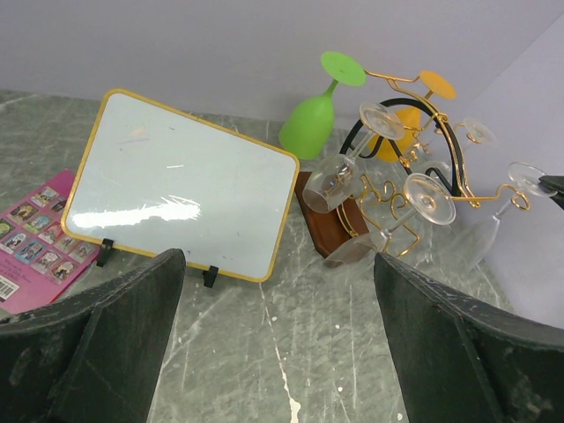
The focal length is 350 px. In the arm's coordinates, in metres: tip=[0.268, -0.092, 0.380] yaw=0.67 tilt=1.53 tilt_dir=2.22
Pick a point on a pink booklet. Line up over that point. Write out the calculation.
Pink booklet: pixel (36, 238)
Spot straight below the gripper: (164, 398)
Error right in the picture ≈ -0.206 m
Error up in the picture ≈ 0.173 m
Picture right, in the arm's axes = (cos(yaw), sin(yaw)) = (cos(0.67), sin(0.67)) = (0.784, 0.621)
Picture up, in the arm's axes = (-sin(yaw), cos(yaw)) = (-0.621, 0.784)
Move = error right · picture right + error up · picture up = -0.206 · (0.784, 0.621) + 0.173 · (-0.621, 0.784) = (-0.269, 0.008) m
Target = tip + move = (0.268, -0.092) + (-0.269, 0.008) = (-0.001, -0.084) m
Length of the move = √((-0.269)² + 0.008²) = 0.269 m
Lined up already (within 0.02 m)? 0.269 ≥ 0.02, so no
